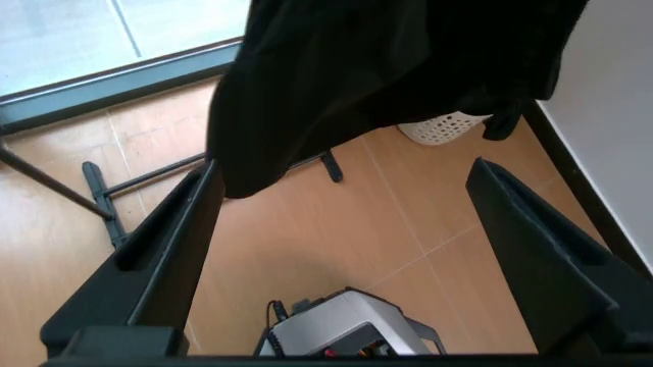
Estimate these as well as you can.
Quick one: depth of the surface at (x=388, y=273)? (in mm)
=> It's roughly 1209 millimeters from the lens.
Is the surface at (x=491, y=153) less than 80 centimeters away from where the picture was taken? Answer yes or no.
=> No.
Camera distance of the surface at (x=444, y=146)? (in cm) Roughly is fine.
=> It's about 145 centimeters away.
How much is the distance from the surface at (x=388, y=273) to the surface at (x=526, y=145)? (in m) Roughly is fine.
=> 0.97 meters or so.
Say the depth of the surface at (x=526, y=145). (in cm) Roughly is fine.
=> Around 157 centimeters.
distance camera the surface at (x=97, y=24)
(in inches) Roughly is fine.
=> The depth is 44 inches.
